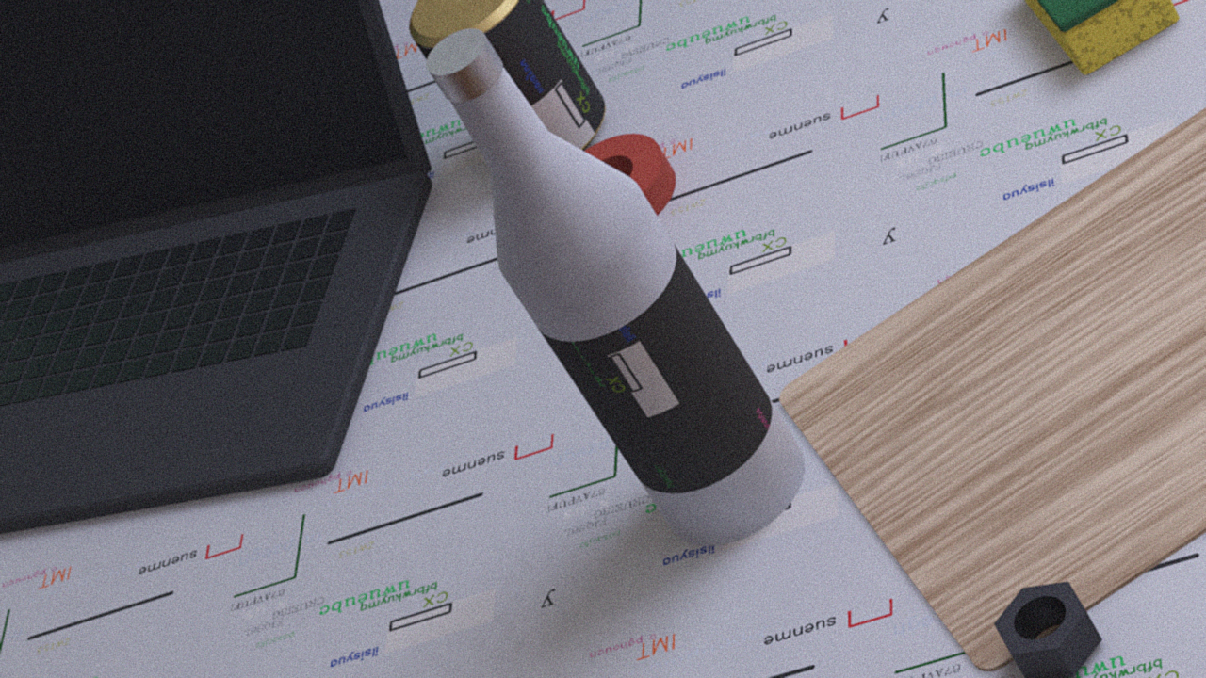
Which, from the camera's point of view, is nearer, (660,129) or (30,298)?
(660,129)

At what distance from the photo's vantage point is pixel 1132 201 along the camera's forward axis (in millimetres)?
1772

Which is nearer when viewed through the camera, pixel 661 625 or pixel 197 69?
pixel 661 625

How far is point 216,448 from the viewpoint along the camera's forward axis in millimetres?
1961

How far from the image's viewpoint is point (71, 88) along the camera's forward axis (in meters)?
2.137

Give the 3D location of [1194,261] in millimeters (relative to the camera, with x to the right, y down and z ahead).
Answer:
(288, -38, 1721)

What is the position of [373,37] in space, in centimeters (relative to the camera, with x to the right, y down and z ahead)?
(-13.3, -17.5, 204.4)

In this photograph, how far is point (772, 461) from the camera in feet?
5.644

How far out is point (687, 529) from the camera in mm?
1737

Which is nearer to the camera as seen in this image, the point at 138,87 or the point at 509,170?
the point at 509,170

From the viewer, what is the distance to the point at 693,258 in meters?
1.906

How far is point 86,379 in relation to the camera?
6.776 ft

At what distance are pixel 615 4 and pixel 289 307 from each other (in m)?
0.276

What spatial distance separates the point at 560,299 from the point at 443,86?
0.391ft

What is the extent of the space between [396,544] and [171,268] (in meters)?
0.331

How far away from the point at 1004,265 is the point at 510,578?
0.296 m

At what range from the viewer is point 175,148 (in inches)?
83.52
